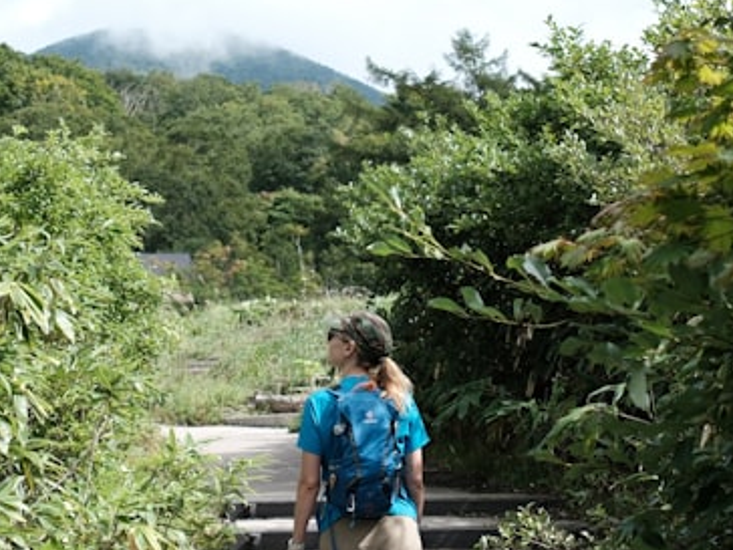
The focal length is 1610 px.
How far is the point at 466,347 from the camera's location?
10.4 m

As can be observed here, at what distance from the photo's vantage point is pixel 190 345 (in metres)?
17.2

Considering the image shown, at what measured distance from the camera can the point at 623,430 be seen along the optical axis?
466cm

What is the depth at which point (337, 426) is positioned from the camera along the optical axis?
5935 millimetres

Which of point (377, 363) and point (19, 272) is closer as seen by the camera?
point (19, 272)

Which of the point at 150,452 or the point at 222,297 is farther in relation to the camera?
the point at 222,297

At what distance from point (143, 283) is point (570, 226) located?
3.87 metres

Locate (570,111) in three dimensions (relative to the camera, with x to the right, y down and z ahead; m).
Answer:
(1.36, -1.09, 10.78)

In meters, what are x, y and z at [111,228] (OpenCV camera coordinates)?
(-1.05, -0.19, 6.60)

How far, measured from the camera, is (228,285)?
42771 millimetres

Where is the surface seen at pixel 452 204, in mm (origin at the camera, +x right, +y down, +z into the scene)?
(563, -469, 10712)

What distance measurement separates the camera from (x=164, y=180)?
73.8 metres

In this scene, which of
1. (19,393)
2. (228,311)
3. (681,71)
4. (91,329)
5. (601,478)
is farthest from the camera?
(228,311)

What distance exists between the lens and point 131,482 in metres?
5.69

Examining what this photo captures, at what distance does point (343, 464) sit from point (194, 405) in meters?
7.98

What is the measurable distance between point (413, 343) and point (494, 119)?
5.90 ft

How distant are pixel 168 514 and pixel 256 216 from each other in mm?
65229

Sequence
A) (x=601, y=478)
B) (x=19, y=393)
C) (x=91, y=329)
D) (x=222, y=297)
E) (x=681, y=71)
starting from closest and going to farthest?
1. (x=681, y=71)
2. (x=19, y=393)
3. (x=91, y=329)
4. (x=601, y=478)
5. (x=222, y=297)

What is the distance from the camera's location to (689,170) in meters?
3.40

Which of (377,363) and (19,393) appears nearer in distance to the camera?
(19,393)

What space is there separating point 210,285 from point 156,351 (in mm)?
31325

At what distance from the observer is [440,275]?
34.9ft

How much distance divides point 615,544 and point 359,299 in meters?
15.3
